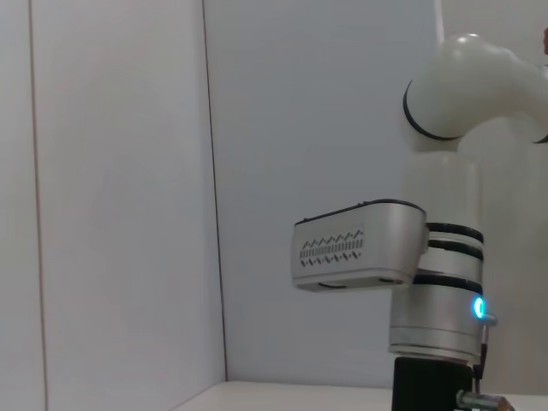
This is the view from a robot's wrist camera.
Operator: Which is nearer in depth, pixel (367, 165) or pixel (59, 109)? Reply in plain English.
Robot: The closer one is pixel (59, 109).
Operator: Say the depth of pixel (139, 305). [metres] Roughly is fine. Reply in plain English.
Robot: 0.69 meters from the camera.
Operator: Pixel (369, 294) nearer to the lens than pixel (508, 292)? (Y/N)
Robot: Y
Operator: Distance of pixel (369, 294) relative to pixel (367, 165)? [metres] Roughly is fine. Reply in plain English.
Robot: About 0.20 meters, straight-line.
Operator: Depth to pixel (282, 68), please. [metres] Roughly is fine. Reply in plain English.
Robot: It's about 0.85 meters away.
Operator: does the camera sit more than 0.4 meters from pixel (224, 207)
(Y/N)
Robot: Y
